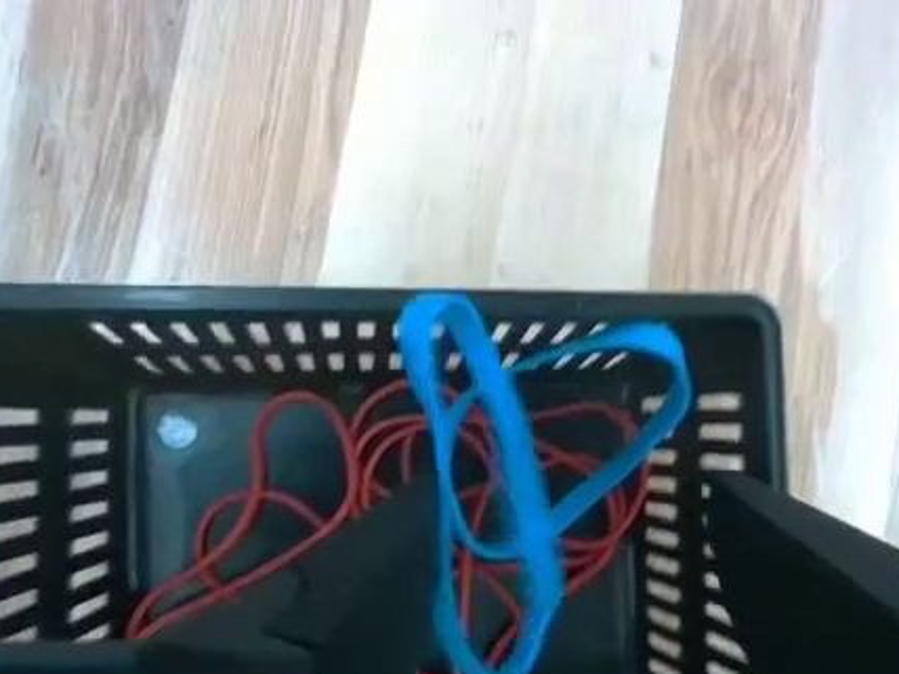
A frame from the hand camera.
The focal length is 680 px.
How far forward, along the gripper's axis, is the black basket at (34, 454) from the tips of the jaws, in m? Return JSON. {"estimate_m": 0.021}
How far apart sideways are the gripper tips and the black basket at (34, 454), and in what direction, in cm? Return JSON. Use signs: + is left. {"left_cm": 10.5}
